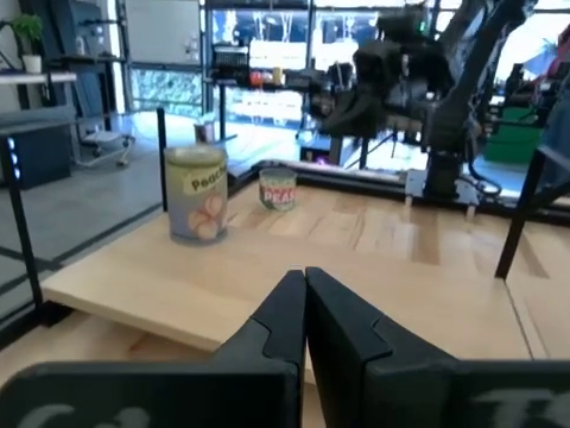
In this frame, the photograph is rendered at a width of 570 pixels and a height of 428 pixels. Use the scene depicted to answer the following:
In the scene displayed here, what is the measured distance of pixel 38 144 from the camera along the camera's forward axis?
2948 millimetres

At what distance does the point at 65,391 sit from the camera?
0.113ft

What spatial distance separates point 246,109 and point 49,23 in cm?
207.6

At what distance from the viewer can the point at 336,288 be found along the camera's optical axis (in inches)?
3.58

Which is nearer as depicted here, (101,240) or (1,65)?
(101,240)

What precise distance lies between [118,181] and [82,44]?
1619 mm

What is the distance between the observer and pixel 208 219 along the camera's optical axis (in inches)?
15.94

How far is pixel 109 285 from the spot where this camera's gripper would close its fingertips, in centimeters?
27.6

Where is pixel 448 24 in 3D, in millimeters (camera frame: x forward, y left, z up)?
(571, -237, 276)

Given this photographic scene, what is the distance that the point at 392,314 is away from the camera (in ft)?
1.08

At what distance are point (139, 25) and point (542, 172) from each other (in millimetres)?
4519

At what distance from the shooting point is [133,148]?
13.456 feet

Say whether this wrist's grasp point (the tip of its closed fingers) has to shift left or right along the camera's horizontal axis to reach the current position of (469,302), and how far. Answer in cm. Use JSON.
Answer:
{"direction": "right", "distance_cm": 16.0}

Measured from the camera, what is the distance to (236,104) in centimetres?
441.4

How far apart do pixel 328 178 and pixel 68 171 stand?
125.10 inches

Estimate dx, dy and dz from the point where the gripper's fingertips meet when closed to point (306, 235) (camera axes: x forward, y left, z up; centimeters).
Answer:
(44.9, -2.6, -1.2)

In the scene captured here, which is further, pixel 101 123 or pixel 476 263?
pixel 101 123

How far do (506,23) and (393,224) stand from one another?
37.1 centimetres

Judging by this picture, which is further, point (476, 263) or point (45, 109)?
point (45, 109)

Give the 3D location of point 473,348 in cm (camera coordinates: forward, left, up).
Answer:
(29.7, -14.3, -10.3)

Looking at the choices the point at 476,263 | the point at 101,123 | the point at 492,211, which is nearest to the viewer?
the point at 476,263

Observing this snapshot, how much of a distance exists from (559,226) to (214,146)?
23.23 inches

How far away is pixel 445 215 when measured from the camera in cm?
67.0

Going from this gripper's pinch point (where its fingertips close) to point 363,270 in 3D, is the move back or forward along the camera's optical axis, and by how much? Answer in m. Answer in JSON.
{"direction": "forward", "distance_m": 0.284}

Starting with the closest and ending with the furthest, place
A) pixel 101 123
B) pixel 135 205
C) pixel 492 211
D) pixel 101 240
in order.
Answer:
pixel 492 211 → pixel 101 240 → pixel 135 205 → pixel 101 123

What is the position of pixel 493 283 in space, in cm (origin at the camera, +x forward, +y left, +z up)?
(38.3, -20.4, -6.8)

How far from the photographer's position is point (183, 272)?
0.36 m
